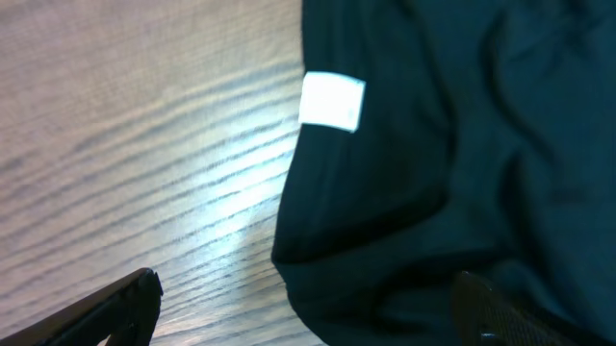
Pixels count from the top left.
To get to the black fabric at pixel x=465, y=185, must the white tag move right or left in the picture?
right
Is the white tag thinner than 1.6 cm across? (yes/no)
no
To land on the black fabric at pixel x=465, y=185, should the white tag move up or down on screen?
down
